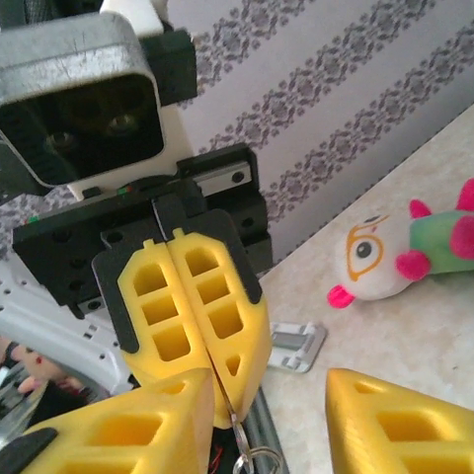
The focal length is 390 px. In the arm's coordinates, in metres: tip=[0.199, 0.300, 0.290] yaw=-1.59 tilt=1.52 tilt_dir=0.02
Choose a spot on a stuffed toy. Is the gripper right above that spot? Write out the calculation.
Stuffed toy: at (416, 252)
Where the gripper would land: below the image
Gap right in the image ~ 0.049 m
Gap up in the image ~ 0.302 m
Image right, in the arm's axes = (cos(yaw), sin(yaw)) = (cos(-1.59), sin(-1.59)) = (-0.019, -1.000)
Image up, in the arm's axes = (-sin(yaw), cos(yaw)) = (1.000, -0.019)
Move = gap right * image right + gap up * image up = 0.049 * (-0.019, -1.000) + 0.302 * (1.000, -0.019) = (0.301, -0.055) m
New position = tip + move = (0.199, 0.300) + (0.301, -0.055) = (0.500, 0.245) m
Length of the move = sqrt(0.301**2 + (-0.055)**2) = 0.306 m
Lined up (within 0.02 m)? 0.306 >= 0.02, so no
